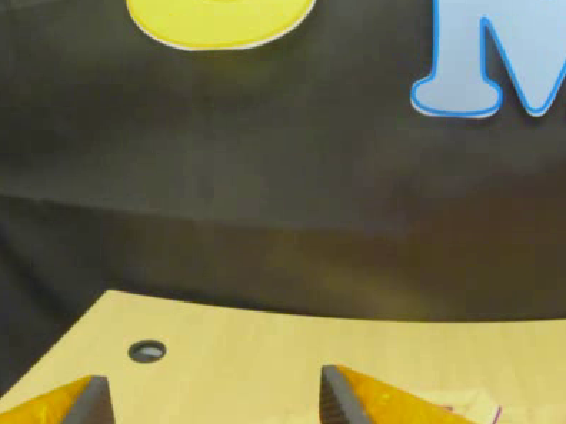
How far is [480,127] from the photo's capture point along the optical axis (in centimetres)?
59.1

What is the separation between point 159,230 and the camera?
0.74 m

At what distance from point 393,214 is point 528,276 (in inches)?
10.51

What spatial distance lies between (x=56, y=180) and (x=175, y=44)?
35.9cm

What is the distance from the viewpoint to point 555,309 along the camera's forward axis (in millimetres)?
688

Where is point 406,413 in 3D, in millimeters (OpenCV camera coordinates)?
(37, 65, 116)

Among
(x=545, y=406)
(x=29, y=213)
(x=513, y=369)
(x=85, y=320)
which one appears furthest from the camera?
(x=29, y=213)

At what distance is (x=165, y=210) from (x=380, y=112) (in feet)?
1.25

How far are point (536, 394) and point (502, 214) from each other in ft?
1.01

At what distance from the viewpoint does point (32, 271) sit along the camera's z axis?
2.757ft

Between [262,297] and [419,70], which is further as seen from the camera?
[262,297]

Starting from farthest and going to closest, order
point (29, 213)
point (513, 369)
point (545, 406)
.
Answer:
point (29, 213)
point (513, 369)
point (545, 406)

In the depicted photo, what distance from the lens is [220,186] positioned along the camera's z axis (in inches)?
27.49

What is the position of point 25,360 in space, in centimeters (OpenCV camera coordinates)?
(-60.2, 42.7, 92.4)

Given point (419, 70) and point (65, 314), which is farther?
point (65, 314)

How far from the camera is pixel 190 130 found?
688 mm

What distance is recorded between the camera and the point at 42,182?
30.21 inches

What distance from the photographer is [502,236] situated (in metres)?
0.65

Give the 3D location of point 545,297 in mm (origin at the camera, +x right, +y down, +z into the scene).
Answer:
(452, 173, 680)

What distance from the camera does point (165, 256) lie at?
0.76 metres

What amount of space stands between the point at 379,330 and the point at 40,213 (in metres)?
0.66

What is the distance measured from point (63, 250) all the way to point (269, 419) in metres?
0.54
